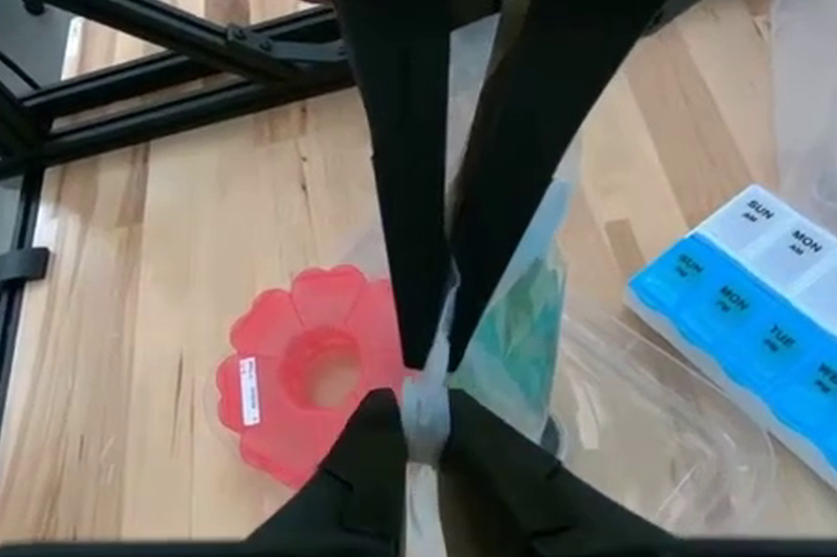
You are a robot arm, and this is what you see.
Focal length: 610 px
Input: how far is the pill box at (808, 353) off the gripper centerline, left or right in cm? Format: JSON Positive means right.
Output: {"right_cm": 19.6}
Input: In the approach direction, what's the distance between the fingertips and the red disc at (304, 369) in cm? Format: JSON
Output: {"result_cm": 21.3}
Input: left or right of the jaws: the red disc at (304, 369)
Format: JSON
Output: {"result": "left"}
Input: gripper pushed 7.3 centimeters where it points... still short of the pill box at (808, 353)? Format: JSON
Output: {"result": true}
